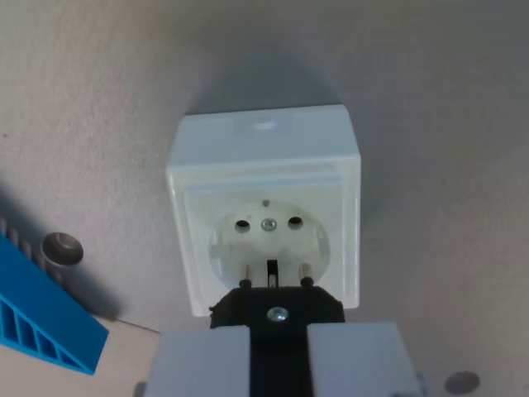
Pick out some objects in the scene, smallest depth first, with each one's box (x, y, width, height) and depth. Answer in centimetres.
white power socket: [167, 105, 194, 211]; 15.7 cm
blue plastic part: [0, 235, 108, 140]; 20.8 cm

